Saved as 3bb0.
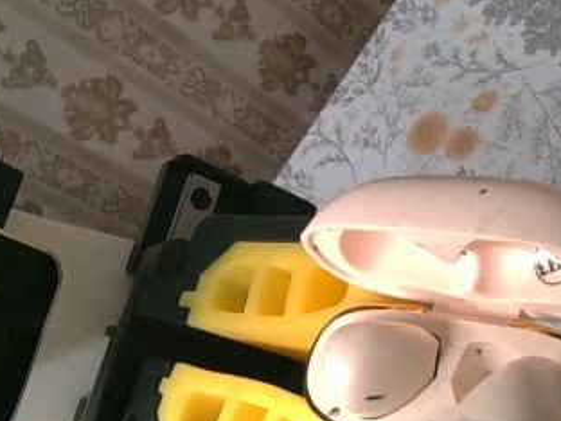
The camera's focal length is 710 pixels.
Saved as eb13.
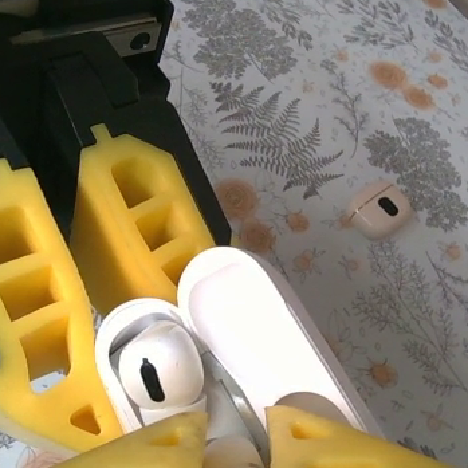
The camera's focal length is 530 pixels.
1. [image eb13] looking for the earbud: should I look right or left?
left
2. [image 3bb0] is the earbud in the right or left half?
right
